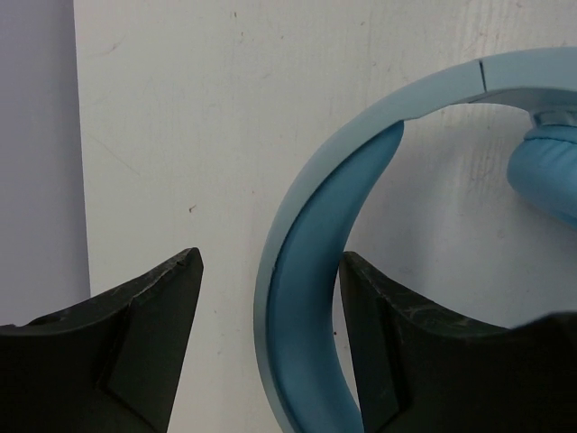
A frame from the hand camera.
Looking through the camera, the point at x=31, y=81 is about 34.0cm away.
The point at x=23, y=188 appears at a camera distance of 34.9cm.
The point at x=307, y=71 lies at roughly 22.4cm from the camera.
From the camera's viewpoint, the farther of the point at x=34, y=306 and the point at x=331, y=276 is the point at x=34, y=306.
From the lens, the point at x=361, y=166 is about 11.0cm away.
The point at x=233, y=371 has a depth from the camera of 29.5cm.
